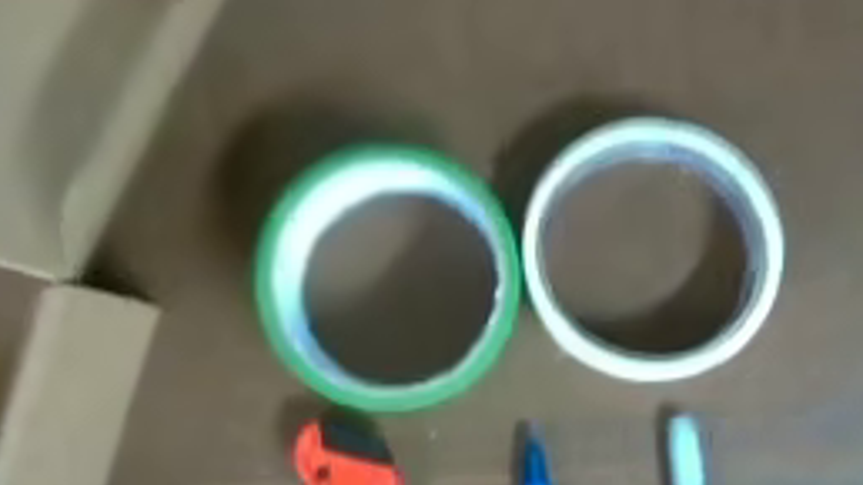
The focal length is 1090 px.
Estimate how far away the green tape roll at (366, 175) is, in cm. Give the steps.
Actual size ≈ 8.9 cm
Edge pixels: (388, 145), (388, 409)
Apparent size = 409 − 145 = 264 px
Distance = focal length × actual size ÷ apparent size = 1090 × 8.9 ÷ 264 = 36.7 cm
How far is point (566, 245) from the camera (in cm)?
40.9
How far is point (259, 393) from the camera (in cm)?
41.1
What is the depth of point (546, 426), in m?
0.399
